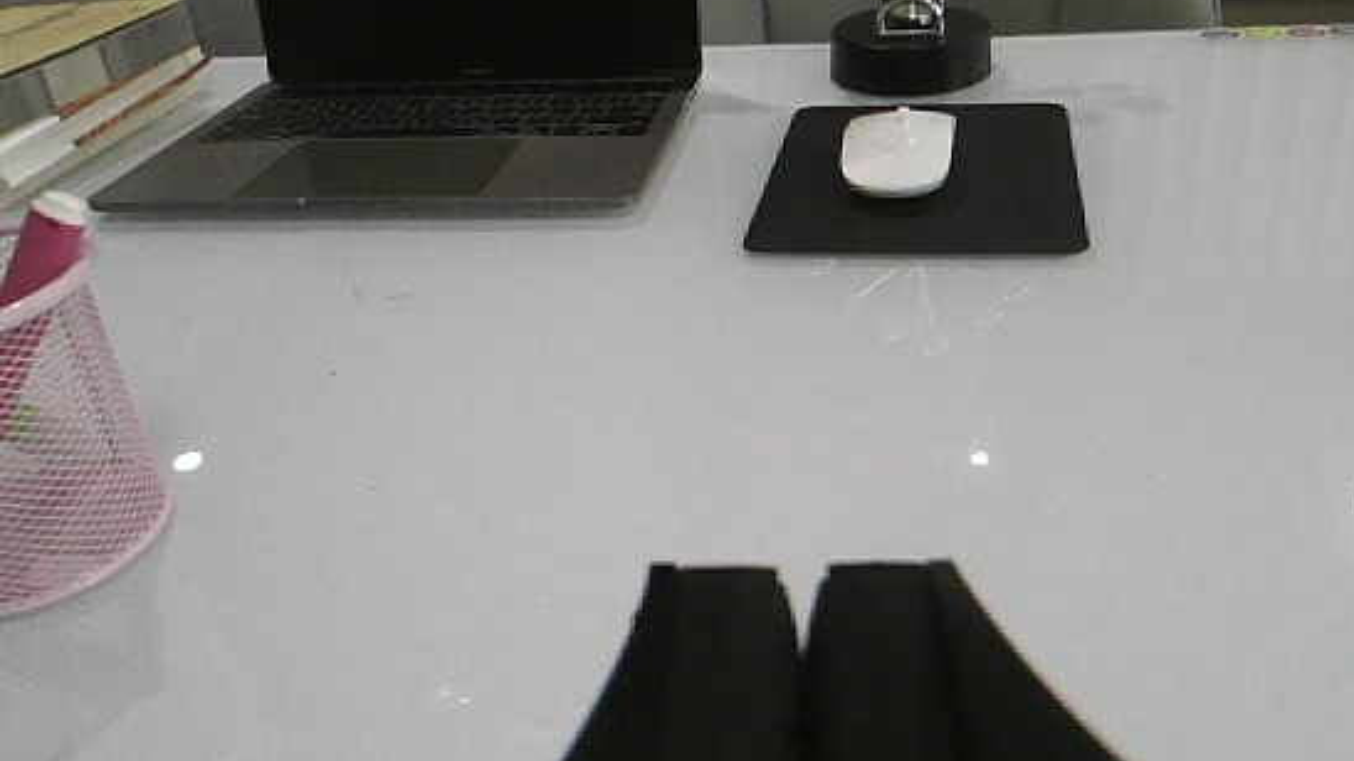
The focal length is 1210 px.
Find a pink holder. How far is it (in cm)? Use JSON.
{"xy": [85, 497], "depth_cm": 38.5}
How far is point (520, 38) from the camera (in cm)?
80.9
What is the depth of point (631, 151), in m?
0.685
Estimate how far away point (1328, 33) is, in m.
0.828
